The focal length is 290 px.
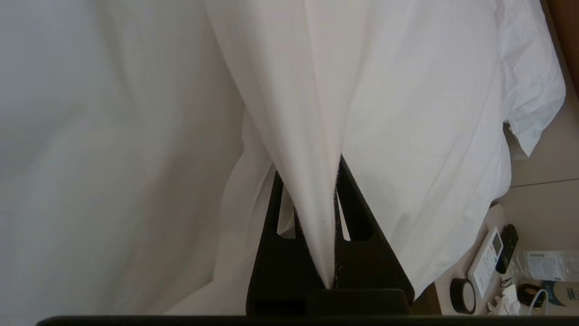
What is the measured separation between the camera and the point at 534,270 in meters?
0.787

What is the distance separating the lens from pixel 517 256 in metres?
0.808

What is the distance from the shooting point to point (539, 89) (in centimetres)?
49.6

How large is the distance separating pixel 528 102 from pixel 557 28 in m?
0.321

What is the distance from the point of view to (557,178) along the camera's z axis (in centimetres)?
75.7

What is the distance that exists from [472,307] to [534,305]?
0.381 m

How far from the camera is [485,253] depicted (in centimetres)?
64.5

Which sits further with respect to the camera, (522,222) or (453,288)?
(522,222)

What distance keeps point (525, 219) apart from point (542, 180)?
0.376 ft

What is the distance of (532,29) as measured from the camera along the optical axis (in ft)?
1.422

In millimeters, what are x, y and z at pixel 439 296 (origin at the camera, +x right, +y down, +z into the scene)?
(241, 209, 469)

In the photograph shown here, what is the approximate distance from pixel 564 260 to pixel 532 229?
0.093 metres

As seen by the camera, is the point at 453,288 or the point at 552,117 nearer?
the point at 453,288

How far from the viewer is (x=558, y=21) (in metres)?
0.650

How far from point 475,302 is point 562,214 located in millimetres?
422

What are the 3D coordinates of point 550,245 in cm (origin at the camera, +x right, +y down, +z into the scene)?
(69.5, 20.9, 77.2)

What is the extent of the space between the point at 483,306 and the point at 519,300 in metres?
0.228

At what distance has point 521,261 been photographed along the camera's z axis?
2.640 feet

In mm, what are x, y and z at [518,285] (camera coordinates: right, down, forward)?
(614, 318, 780)

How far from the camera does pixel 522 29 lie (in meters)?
0.411
